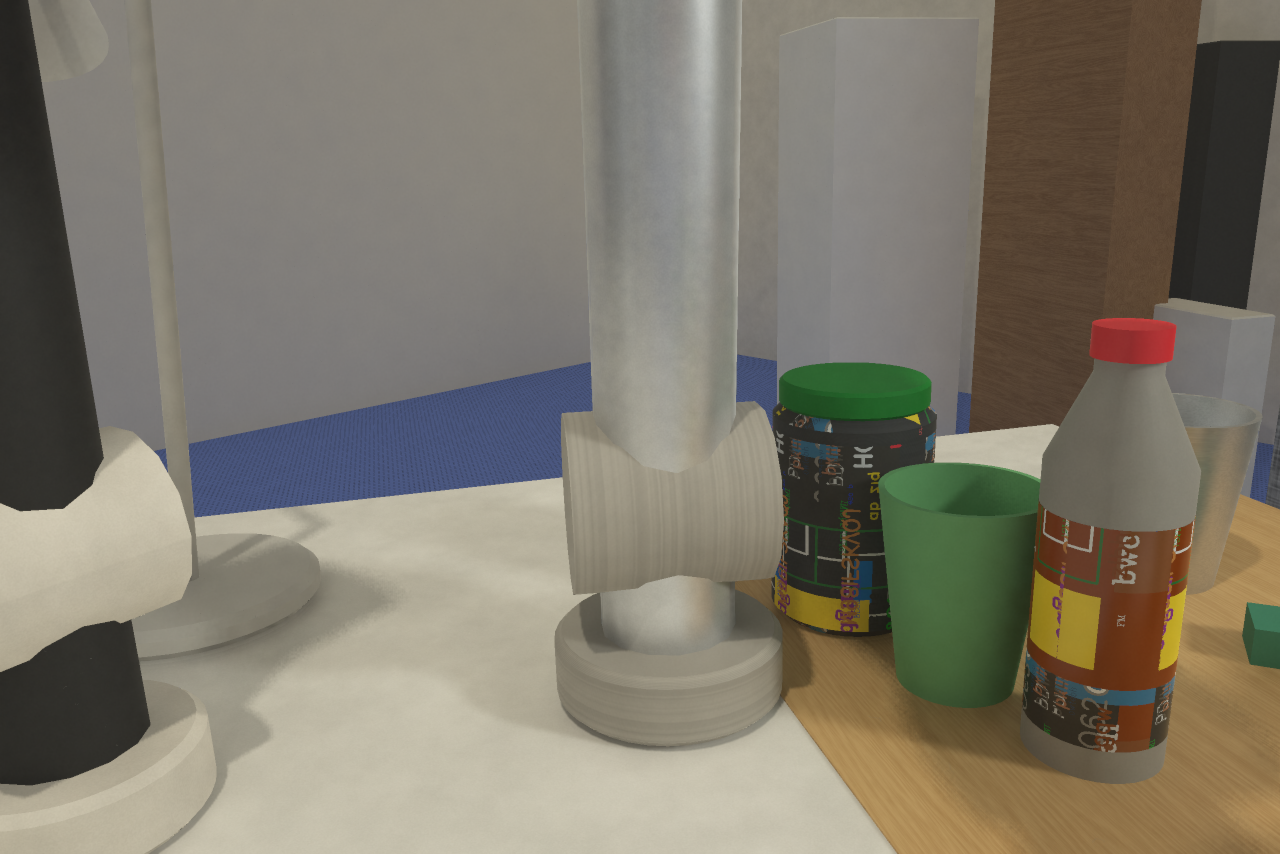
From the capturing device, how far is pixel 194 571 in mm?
603

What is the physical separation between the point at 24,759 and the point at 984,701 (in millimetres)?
409

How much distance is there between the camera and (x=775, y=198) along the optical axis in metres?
4.18

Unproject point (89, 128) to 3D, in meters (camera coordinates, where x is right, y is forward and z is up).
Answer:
(-1.657, 2.974, 0.899)

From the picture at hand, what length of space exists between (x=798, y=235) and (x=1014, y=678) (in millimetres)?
2685

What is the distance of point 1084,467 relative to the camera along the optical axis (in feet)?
1.28

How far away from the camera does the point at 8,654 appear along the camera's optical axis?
354 mm

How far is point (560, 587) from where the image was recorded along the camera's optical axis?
0.62 meters

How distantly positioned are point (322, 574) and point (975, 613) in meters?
0.41

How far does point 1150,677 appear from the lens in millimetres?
401

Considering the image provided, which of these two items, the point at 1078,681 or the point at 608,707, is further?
the point at 608,707

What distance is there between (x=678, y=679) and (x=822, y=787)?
7.5cm

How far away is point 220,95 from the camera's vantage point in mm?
3205

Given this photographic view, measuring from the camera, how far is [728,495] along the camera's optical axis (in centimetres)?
43.3

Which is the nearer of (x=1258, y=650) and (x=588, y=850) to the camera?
(x=588, y=850)

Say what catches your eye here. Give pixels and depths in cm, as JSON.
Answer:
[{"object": "bottle", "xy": [1111, 565], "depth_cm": 38.9}, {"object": "cup", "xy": [959, 577], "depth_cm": 44.7}]

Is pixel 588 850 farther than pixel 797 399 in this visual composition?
No

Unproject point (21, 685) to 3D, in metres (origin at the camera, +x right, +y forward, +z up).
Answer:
(-0.230, 0.368, -0.096)
